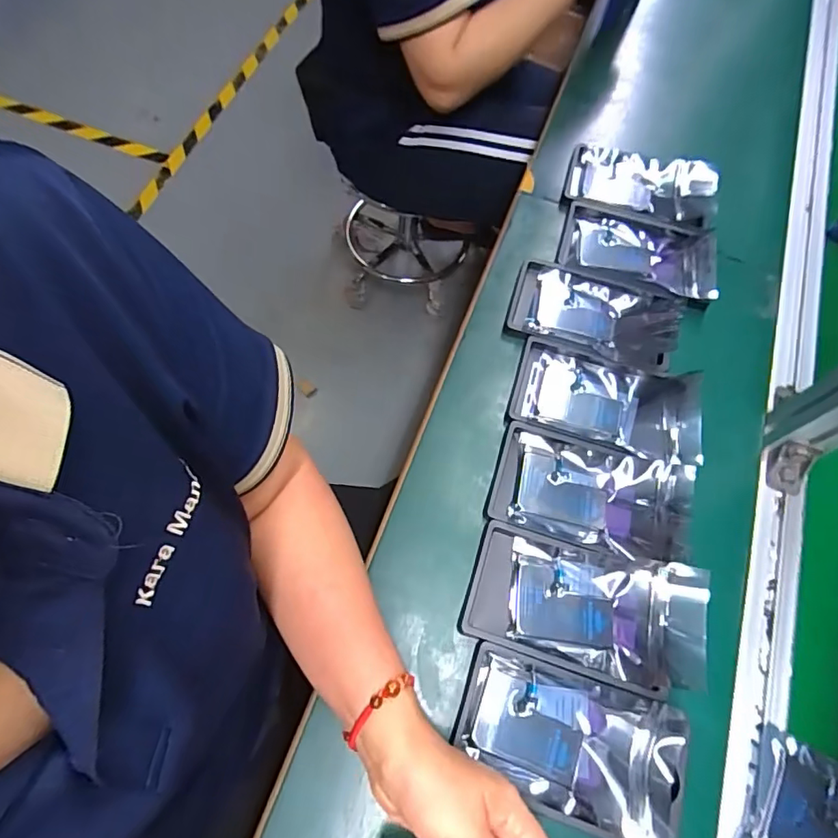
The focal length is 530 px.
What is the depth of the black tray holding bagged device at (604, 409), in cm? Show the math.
Endpoints: (514, 381), (702, 422)
True size ≈ 17.6 cm
Size in pixels = √((702 − 514)² + (422 − 381)²) = 192 px
Distance = focal length × true size ÷ size in pixels = 530 × 17.6 ÷ 192 = 48.6 cm
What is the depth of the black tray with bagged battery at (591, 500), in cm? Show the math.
Endpoints: (495, 471), (689, 518)
True size ≈ 16.8 cm
Size in pixels = √((689 − 495)² + (518 − 471)²) = 200 px
Distance = focal length × true size ÷ size in pixels = 530 × 16.8 ÷ 200 = 44.5 cm
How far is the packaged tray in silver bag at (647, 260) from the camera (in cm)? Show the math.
Endpoints: (560, 238), (717, 269)
True size ≈ 16.9 cm
Size in pixels = √((717 − 560)² + (269 − 238)²) = 160 px
Distance = focal length × true size ÷ size in pixels = 530 × 16.9 ÷ 160 = 56.0 cm
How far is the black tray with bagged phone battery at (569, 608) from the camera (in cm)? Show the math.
Endpoints: (468, 585), (707, 638)
True size ≈ 18.9 cm
Size in pixels = √((707 − 468)² + (638 − 585)²) = 245 px
Distance = focal length × true size ÷ size in pixels = 530 × 18.9 ÷ 245 = 40.9 cm
